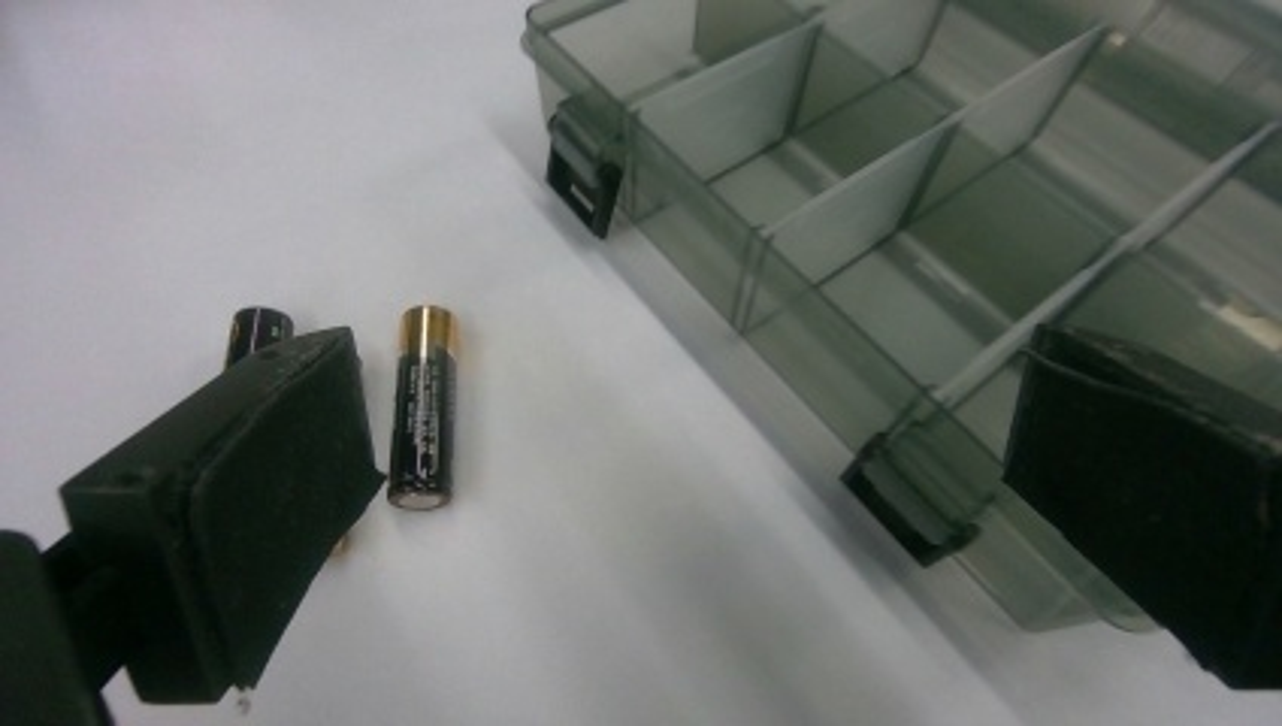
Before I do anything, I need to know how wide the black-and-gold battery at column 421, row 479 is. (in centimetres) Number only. 1.4
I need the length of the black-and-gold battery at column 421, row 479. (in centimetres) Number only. 5.0
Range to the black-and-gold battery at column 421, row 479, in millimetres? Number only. 147
